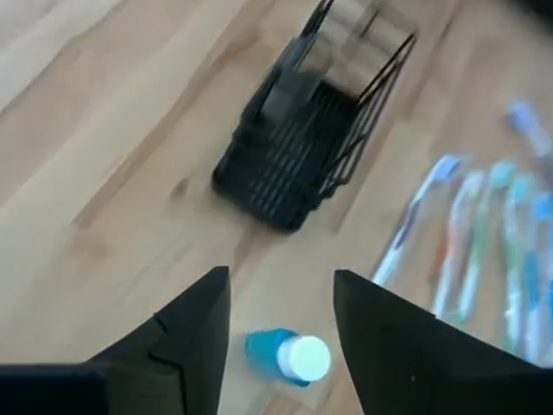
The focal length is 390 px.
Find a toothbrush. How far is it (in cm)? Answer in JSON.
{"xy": [443, 171], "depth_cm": 37.5}
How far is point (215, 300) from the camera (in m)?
0.08
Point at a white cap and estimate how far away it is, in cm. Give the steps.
Pixel: (304, 357)
Edges: (278, 359), (331, 359)
Span in pixels = 331 - 278 = 53 px
Real span: about 2.8 cm
Distance = focal length * real span / span in pixels = 390 * 2.8 / 53 = 20.6 cm
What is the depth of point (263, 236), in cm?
31.4
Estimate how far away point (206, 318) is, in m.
0.07
